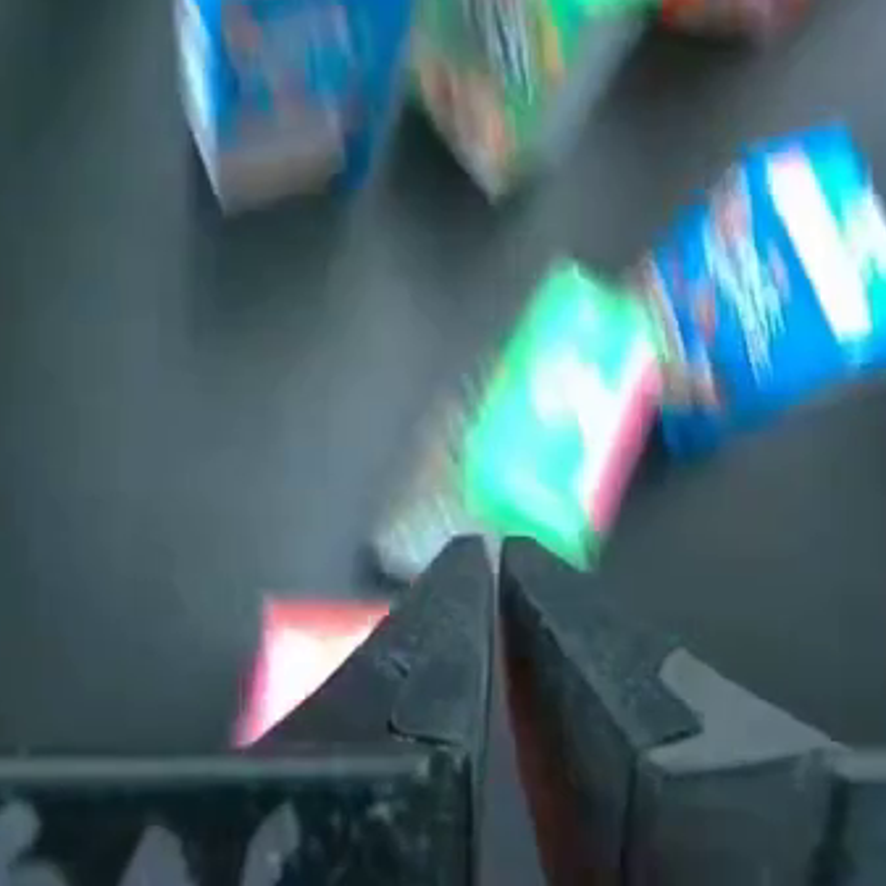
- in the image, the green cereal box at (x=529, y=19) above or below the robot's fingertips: above
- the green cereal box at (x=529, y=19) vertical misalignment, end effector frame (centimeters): 9.0 up
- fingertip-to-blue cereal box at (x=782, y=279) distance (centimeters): 22.5
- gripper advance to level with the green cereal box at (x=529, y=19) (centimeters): 26.2
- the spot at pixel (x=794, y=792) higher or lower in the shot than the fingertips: lower
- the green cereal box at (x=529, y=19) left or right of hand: right
